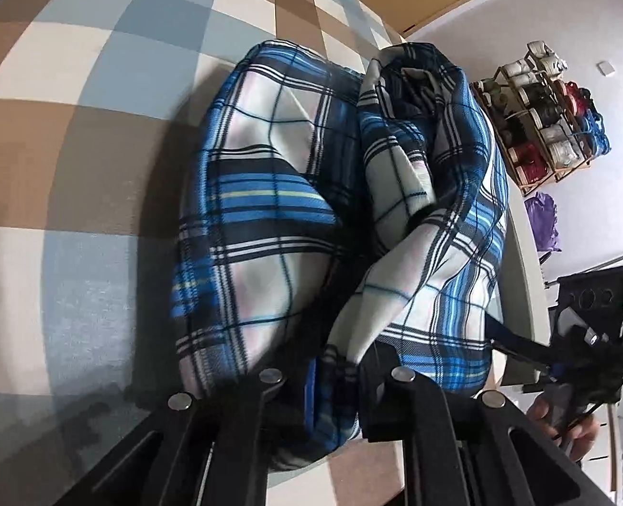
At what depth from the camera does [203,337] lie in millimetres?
95

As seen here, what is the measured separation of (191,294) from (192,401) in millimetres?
38

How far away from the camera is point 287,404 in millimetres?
76

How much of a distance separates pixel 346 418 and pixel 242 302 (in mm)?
53

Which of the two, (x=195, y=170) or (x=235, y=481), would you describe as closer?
(x=235, y=481)

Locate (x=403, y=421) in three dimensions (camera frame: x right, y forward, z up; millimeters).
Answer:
(23, 66, -44)

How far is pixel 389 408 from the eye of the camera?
0.231 feet

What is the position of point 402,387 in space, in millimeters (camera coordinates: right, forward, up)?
(24, 73, -37)

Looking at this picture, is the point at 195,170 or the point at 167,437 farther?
the point at 195,170

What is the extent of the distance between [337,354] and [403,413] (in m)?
0.032

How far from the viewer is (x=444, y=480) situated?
0.132 feet

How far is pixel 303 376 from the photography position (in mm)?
86

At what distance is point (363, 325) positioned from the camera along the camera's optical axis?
94mm

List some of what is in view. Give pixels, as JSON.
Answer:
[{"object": "plaid garment", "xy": [313, 206]}, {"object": "purple bag", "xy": [542, 221]}]

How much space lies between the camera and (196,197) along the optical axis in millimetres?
100

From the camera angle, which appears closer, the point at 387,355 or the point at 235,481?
the point at 235,481

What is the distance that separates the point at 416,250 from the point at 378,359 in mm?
40

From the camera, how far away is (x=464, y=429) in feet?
0.206
